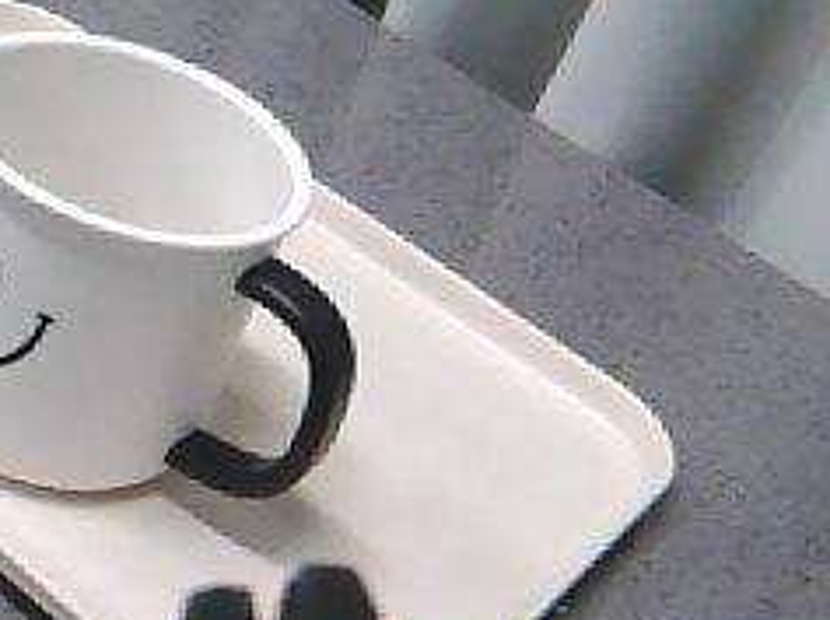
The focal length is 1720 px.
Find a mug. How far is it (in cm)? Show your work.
Pixel: (99, 390)
Edges: (98, 490), (182, 60)
Apparent size = √((182 - 98)² + (490 - 60)²) = 438 px
Real size ≈ 11.5 cm
Depth = focal length × real size / apparent size = 1720 × 11.5 / 438 = 45.2 cm
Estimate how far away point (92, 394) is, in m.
0.412
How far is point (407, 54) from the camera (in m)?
0.742
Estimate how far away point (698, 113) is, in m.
0.716
